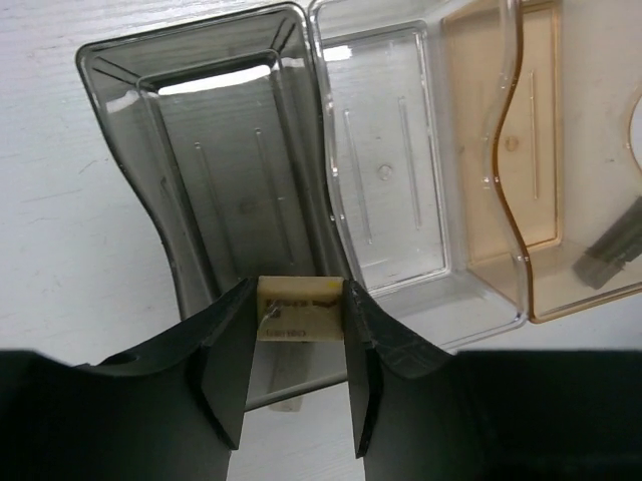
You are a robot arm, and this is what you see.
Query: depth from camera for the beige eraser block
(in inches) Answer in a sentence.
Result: I'd estimate 5.6 inches.
